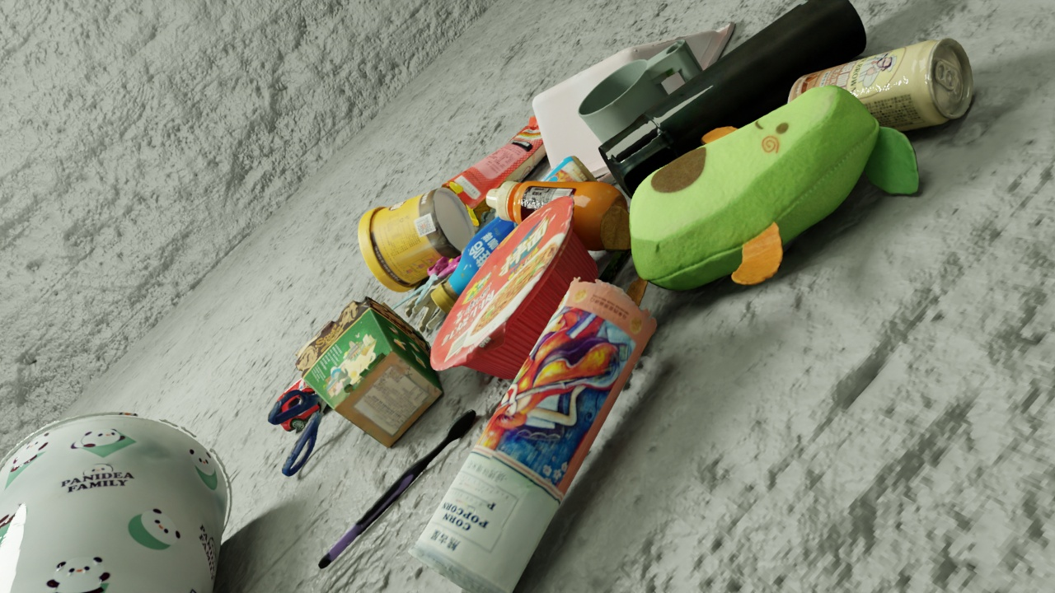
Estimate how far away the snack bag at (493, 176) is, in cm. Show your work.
Endpoints: (454, 193), (537, 122)
Actual size ≈ 15.5 cm
Size in the image = √((537 - 454)² + (193 - 122)²) = 109 px
Focal length ≈ 760 px
Distance = focal length · actual size / size in the image = 760 · 15.5 / 109 = 108.1 cm
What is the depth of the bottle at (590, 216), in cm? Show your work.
Endpoints: (487, 206), (627, 206)
Actual size ≈ 13.9 cm
Size in the image = 627 - 487 = 140 px
Distance = focal length · actual size / size in the image = 760 · 13.9 / 140 = 75.5 cm
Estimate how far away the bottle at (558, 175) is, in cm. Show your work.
Endpoints: (432, 300), (582, 164)
Actual size ≈ 22.1 cm
Size in the image = √((582 - 432)² + (300 - 164)²) = 202 px
Distance = focal length · actual size / size in the image = 760 · 22.1 / 202 = 83.1 cm
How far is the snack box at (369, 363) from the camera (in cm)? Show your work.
Endpoints: (326, 325), (420, 416)
Actual size ≈ 13.2 cm
Size in the image = √((420 - 326)² + (416 - 325)²) = 131 px
Distance = focal length · actual size / size in the image = 760 · 13.2 / 131 = 76.6 cm
